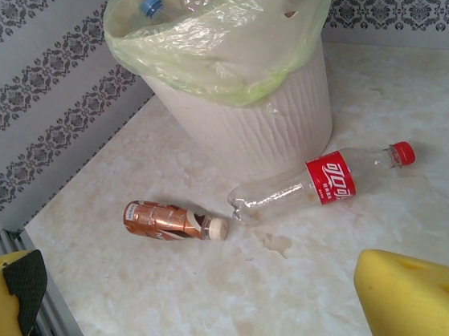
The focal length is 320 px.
1. In this image, how far are the gripper's fingertips from the red cap in mm? A rough figure will do.
392
2. How far is it, along the gripper's heading, from the fingertips to the brown bottle located at column 161, row 221 in mm? A rough figure will do.
313
3. The brown bottle located at column 161, row 221, left or right of the fingertips, and how much in mm? A rough figure will do.
55 to the left
